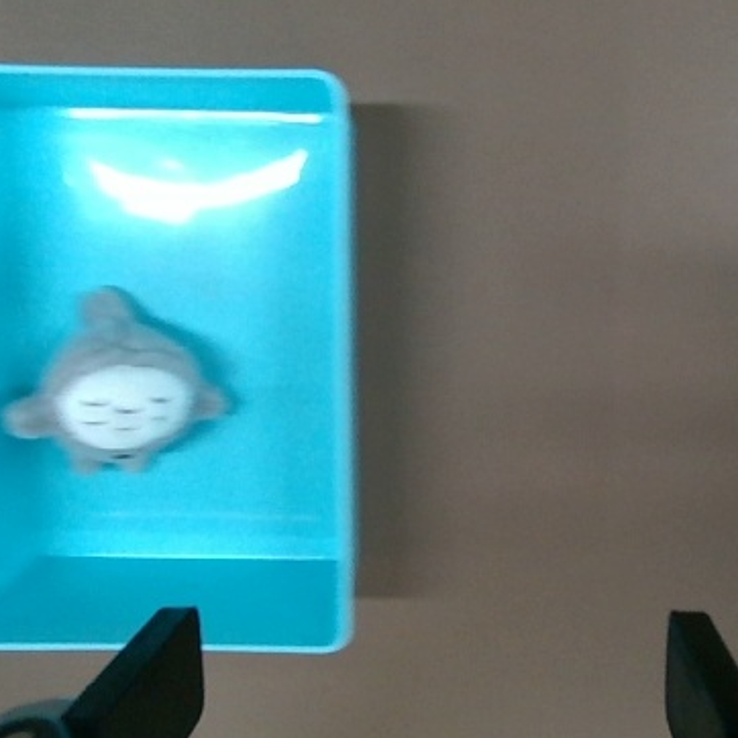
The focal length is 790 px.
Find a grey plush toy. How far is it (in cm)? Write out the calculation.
Position in the image: (125, 390)
Endpoints: (69, 456), (168, 339)
Size in the image = sqrt((168 - 69)**2 + (456 - 339)**2) = 153 px
Physical size ~ 9.2 cm
Depth = focal length * physical size / size in the image = 790 * 9.2 / 153 = 47.5 cm
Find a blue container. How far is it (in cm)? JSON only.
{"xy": [31, 186], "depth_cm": 49.7}
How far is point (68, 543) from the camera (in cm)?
54.5
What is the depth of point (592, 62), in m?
0.494
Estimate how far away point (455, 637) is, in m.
0.568
